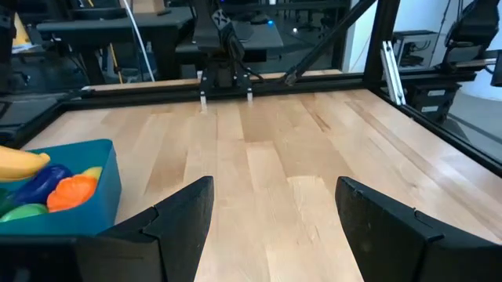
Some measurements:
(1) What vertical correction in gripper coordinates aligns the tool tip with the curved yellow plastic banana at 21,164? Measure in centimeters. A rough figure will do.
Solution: 5 down
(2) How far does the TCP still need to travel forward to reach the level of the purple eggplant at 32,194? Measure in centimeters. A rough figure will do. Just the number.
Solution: 13
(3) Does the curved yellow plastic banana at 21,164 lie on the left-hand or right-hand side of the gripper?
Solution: left
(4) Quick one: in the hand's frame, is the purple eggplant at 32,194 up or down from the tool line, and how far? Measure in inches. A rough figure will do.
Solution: 3 down
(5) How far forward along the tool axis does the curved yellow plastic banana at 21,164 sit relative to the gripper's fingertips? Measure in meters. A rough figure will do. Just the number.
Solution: 0.13
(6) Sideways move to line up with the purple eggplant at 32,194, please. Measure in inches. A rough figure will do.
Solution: 9 left
